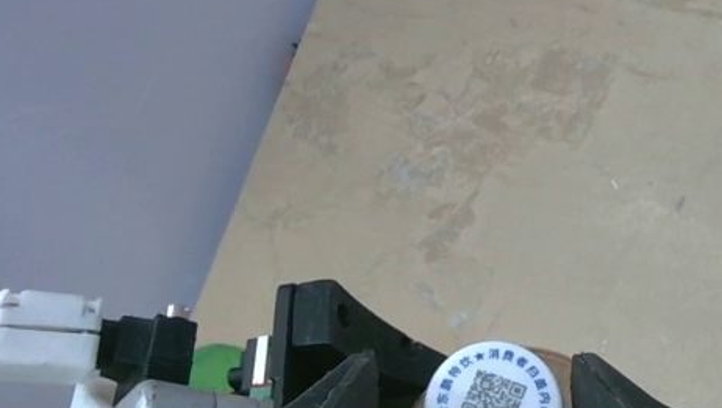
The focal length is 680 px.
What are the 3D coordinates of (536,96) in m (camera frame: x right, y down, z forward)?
(0.147, -0.090, 0.553)

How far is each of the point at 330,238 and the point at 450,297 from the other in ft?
0.51

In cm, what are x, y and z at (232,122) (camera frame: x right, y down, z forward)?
(-13.7, -8.9, 78.2)

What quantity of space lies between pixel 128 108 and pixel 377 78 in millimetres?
241

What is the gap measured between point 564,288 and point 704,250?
0.10 meters

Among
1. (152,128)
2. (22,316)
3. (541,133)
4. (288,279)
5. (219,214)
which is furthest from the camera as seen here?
(219,214)

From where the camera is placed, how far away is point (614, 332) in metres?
0.44

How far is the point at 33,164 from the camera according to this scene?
657mm

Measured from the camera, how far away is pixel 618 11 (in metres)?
0.53

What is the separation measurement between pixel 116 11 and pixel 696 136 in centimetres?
53.3

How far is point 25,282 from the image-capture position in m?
0.67

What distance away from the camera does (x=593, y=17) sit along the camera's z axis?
1.775 feet

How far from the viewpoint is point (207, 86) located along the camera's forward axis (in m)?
0.76

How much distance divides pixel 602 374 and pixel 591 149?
41.1 cm

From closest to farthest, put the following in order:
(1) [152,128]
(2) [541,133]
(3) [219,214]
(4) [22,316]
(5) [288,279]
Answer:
(4) [22,316] < (2) [541,133] < (5) [288,279] < (1) [152,128] < (3) [219,214]

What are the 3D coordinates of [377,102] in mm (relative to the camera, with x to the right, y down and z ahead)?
(18, -100, 678)

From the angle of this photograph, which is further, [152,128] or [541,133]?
[152,128]

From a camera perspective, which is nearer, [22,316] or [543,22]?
[22,316]

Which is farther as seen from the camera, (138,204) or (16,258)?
(138,204)

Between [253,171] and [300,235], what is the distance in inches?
4.73

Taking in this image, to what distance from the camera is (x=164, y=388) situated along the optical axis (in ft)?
0.44

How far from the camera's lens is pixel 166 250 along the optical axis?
75.2 cm

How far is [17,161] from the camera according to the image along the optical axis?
648 mm
